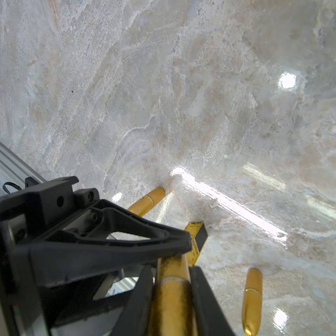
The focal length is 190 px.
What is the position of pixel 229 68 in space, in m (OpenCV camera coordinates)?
(0.064, -0.096, 0.193)

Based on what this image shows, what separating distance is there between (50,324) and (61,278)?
0.088ft

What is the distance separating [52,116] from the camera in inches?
13.97

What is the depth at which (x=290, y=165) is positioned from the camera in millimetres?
188

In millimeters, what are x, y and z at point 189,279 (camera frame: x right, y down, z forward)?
(10, 47, 85)

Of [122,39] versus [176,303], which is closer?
[176,303]

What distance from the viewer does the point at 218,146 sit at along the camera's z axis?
8.58 inches

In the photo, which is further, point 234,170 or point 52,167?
point 52,167

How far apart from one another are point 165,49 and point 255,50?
0.099 m

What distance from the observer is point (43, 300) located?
97mm

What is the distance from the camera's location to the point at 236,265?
0.247 m

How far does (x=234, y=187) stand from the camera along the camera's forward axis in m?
0.222

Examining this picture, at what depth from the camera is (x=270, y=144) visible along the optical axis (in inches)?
7.56

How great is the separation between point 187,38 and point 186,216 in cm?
20.5

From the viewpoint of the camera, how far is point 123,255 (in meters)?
0.098

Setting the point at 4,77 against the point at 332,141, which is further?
the point at 4,77

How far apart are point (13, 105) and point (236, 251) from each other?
0.501 meters
